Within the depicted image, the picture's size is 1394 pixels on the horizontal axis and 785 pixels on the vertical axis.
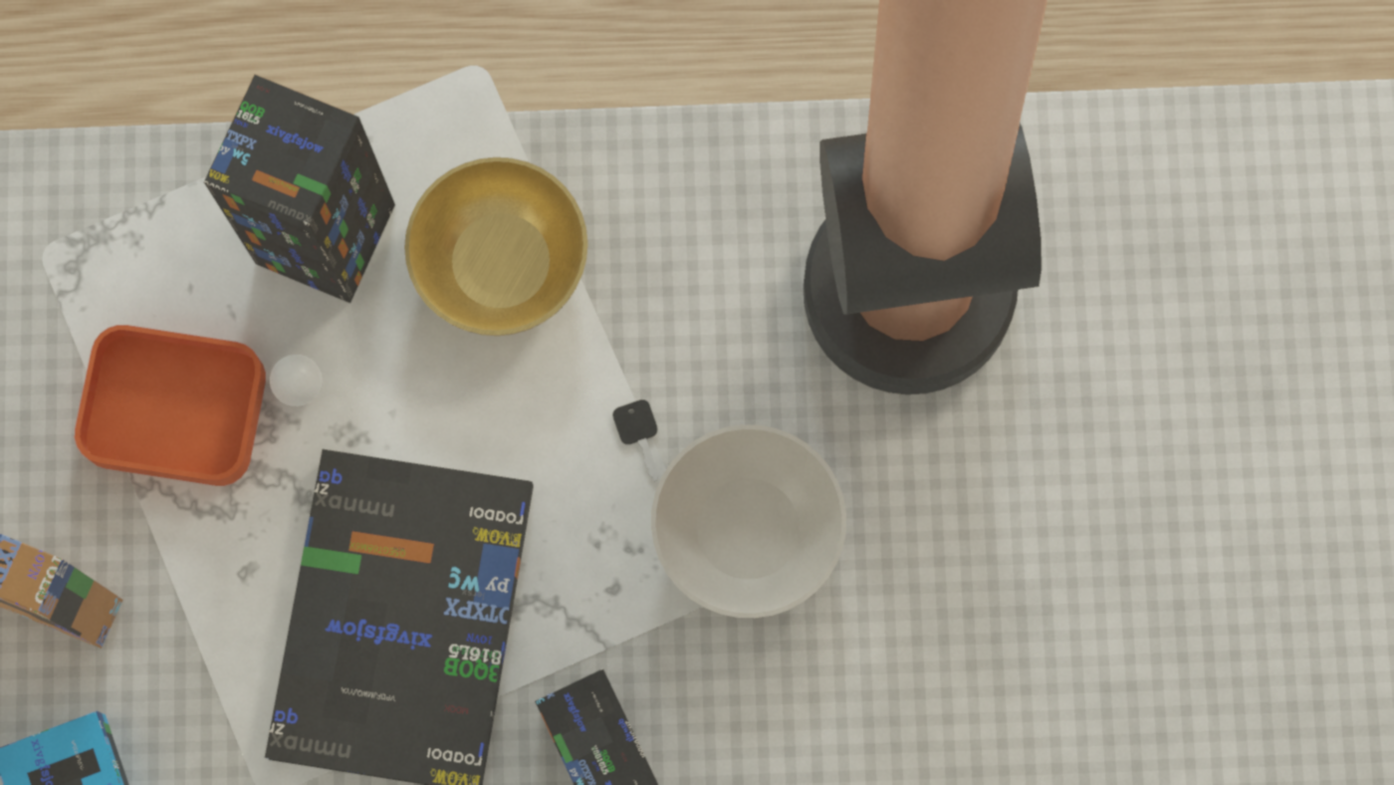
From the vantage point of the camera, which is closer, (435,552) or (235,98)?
(435,552)

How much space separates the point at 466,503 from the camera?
1.863 metres

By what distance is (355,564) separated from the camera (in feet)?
6.088

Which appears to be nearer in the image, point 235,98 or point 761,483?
point 761,483

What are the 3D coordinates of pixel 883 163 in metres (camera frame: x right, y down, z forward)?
(0.102, -0.124, 1.575)

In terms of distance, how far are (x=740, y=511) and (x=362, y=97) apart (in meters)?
1.128

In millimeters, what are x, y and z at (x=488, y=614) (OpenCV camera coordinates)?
(-133, 141, 1848)

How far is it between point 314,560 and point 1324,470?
656 millimetres

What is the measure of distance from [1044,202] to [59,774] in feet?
2.414

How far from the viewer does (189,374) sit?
1897mm

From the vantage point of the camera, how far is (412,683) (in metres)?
1.840

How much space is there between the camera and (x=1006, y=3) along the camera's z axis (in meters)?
1.338

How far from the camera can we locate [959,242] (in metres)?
1.653

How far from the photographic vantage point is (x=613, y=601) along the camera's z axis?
1.866 metres

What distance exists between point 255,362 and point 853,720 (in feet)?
1.477

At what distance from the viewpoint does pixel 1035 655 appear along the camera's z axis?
1.857m

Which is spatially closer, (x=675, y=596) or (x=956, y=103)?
(x=956, y=103)
